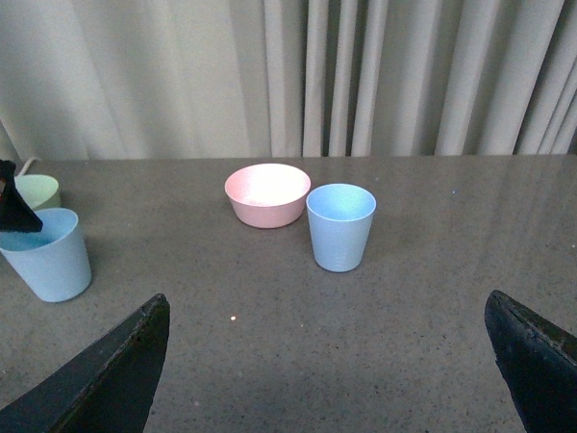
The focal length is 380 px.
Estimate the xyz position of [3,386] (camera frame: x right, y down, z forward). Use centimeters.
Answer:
(-25.1, 15.0, 33.8)

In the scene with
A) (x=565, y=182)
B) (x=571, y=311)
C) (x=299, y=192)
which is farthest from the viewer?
(x=565, y=182)

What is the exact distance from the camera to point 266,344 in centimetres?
36.6

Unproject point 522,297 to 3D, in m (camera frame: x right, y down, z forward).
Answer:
(0.254, 0.088, 0.408)

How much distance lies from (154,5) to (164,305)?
61.4cm

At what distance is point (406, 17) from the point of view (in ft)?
1.922

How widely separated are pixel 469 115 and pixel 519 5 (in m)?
0.175

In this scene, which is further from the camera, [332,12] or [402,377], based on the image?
[332,12]

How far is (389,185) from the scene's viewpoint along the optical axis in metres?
0.621

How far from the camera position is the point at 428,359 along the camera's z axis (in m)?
0.348

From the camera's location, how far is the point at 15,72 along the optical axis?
0.647 metres

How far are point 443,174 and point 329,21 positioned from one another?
31.2 centimetres

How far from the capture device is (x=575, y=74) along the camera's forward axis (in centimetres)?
59.3

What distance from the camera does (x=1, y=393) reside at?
0.333 m

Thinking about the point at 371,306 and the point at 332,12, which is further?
the point at 332,12

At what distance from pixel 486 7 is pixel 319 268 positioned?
463 millimetres

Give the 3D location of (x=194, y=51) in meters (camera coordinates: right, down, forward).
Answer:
(-0.149, -0.263, 0.610)

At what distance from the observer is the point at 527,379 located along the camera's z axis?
8.3 centimetres

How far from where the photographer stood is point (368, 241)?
498 millimetres

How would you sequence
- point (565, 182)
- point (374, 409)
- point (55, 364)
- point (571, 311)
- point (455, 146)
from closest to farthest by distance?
point (374, 409) < point (55, 364) < point (571, 311) < point (565, 182) < point (455, 146)

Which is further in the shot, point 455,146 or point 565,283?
point 455,146

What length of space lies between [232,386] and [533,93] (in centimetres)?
65.6

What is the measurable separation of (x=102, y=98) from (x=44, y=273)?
1.273ft
